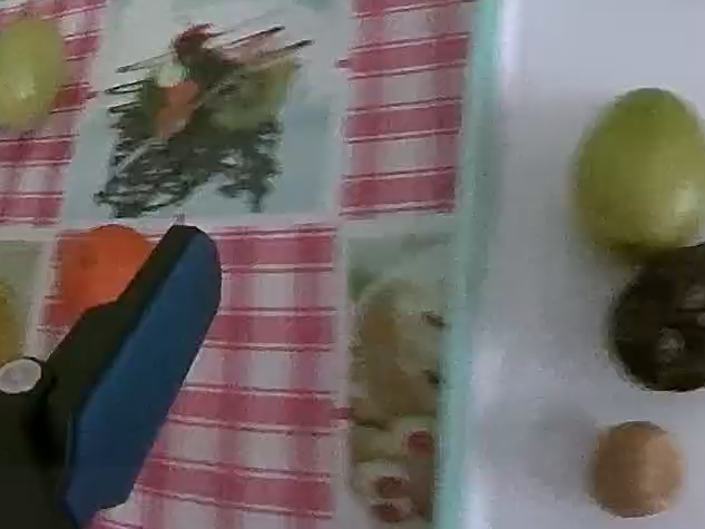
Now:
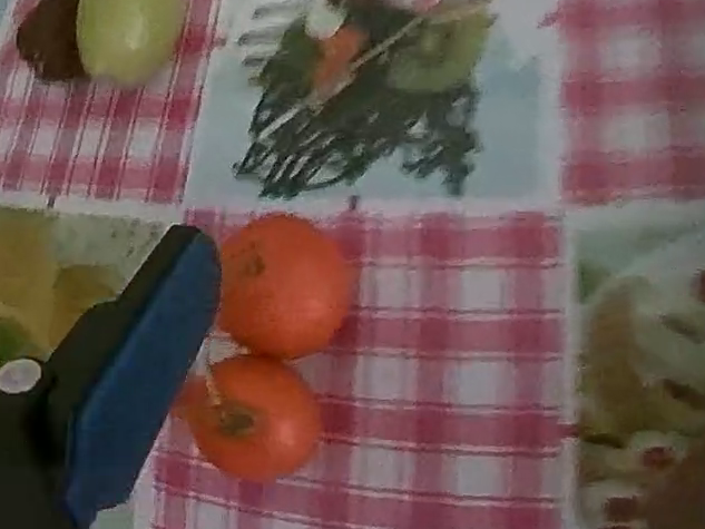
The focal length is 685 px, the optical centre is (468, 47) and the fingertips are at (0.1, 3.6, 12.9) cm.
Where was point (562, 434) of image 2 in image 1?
[336, 416]
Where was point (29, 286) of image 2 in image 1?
out of view
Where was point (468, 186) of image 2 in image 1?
[266, 205]
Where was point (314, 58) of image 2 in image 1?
[160, 105]
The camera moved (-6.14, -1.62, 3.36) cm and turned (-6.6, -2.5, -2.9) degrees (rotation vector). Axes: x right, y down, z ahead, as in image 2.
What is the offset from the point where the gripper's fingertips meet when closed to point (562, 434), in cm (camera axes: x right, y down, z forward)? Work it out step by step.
Same point in image 1: (336, 416)
Lens distortion: too large to triangulate
Depth ≈ 16.1 cm
Right of the camera ≈ 2.5 cm
Down from the camera ≈ 10.4 cm
Offset = (right, down, depth) - fingertips = (2.5, 10.4, 16.1) - (0.1, 3.6, 12.9) = (2.4, 6.8, 3.2) cm
Would the fingertips close on that exact spot? no
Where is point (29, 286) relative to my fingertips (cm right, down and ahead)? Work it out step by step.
Same point in image 1: out of view, so can't triangulate
Depth ≈ 20.7 cm
Right of the camera ≈ -16.5 cm
Down from the camera ≈ 9.0 cm
Offset = (right, down, depth) - fingertips = (-16.5, 9.0, 20.7) - (0.1, 3.6, 12.9) = (-16.6, 5.4, 7.8) cm
Would the fingertips close on that exact spot? no
